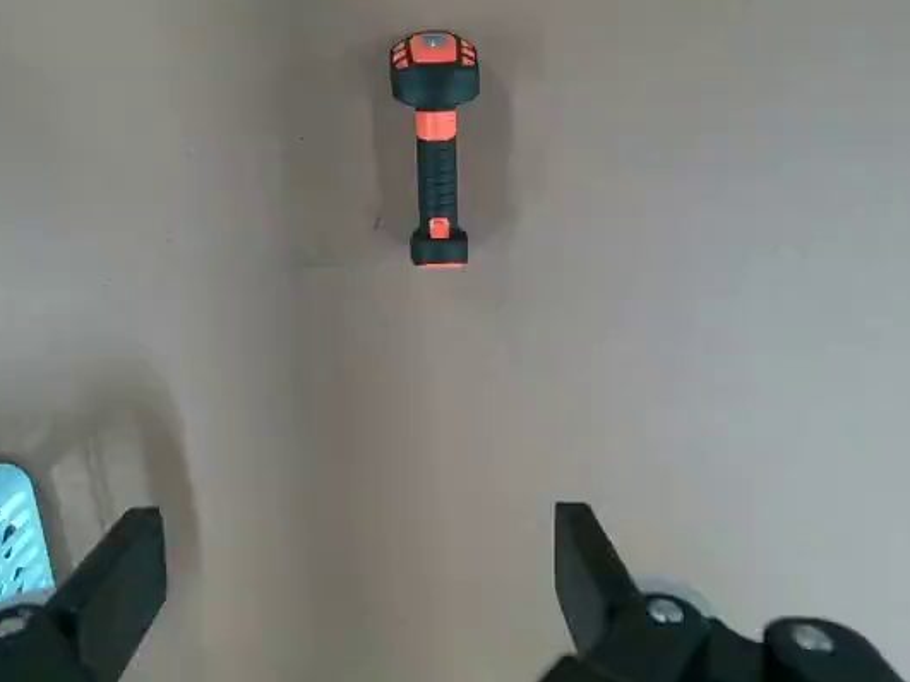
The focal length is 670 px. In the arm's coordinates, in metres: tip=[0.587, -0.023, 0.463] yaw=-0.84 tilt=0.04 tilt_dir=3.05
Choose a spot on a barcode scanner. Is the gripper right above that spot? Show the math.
Barcode scanner: pixel (434, 144)
Spot straight below the gripper: (408, 263)
Gap right in the picture ≈ 0.023 m
Gap up in the picture ≈ 0.103 m
Picture right, in the arm's axes = (cos(yaw), sin(yaw)) = (cos(-0.84), sin(-0.84)) = (0.667, -0.745)
Picture up, in the arm's axes = (-sin(yaw), cos(yaw)) = (0.745, 0.667)
Move = gap right * picture right + gap up * picture up = 0.023 * (0.667, -0.745) + 0.103 * (0.745, 0.667) = (0.092, 0.052) m
Target = tip + move = (0.587, -0.023) + (0.092, 0.052) = (0.679, 0.029) m
Distance to move = sqrt(0.092^2 + 0.052^2) = 0.106 m
Lined up (within 0.02 m)? 0.106 >= 0.02, so no
